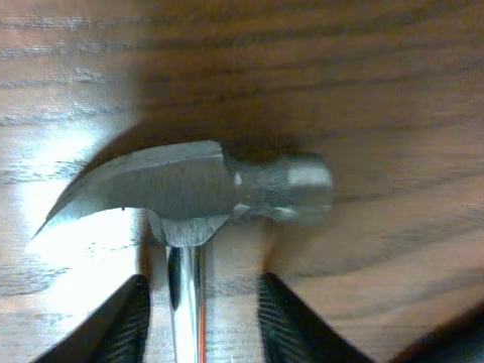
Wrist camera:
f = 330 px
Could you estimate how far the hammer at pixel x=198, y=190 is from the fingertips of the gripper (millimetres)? 43mm
